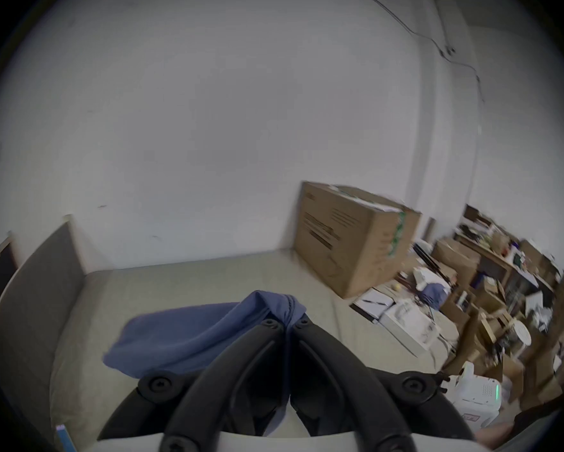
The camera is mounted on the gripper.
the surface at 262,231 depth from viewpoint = 1213 mm
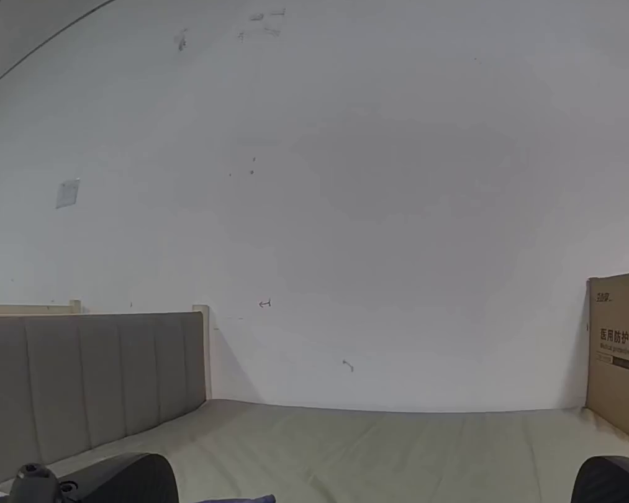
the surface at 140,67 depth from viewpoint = 1833 mm
